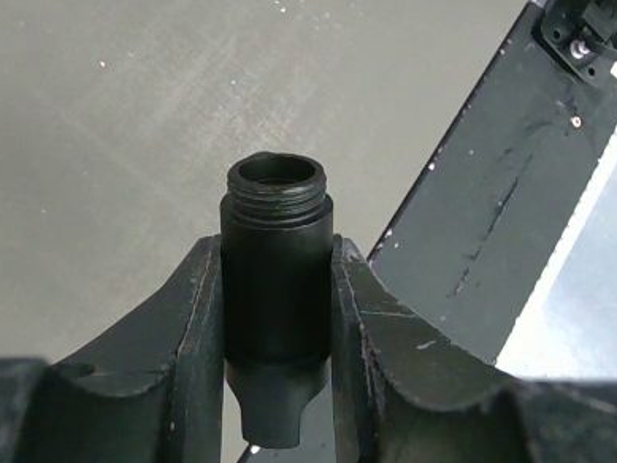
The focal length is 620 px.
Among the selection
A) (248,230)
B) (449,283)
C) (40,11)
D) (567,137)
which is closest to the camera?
(248,230)

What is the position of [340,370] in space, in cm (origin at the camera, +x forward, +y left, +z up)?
(10.9, -0.5, -2.3)

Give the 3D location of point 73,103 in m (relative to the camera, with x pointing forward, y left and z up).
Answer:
(0.310, 0.122, 0.066)

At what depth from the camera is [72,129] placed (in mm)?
310

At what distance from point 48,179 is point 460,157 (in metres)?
0.257

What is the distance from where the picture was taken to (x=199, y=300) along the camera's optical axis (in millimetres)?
104

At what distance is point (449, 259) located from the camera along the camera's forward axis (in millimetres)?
411

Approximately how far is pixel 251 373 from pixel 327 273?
28mm

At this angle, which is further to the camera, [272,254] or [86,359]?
[272,254]

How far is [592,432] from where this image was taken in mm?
34

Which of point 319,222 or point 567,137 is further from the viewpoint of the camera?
point 567,137

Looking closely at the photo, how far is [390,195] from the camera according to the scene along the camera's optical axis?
1.290 ft

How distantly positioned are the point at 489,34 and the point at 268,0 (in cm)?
16.4

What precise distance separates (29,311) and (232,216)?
22.3 centimetres

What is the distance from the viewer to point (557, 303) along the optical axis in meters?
0.452

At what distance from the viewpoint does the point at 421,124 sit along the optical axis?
40.1 centimetres

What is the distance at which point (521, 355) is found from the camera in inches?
17.29

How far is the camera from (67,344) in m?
0.313

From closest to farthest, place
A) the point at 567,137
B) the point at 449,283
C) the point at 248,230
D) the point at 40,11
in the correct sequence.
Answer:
the point at 248,230
the point at 40,11
the point at 449,283
the point at 567,137

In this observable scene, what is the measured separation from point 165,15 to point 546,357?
1.121 feet

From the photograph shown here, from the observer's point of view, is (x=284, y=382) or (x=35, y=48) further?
(x=35, y=48)

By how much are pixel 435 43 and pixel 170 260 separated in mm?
223

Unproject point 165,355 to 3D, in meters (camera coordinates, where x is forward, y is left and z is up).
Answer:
(0.082, 0.019, -0.016)
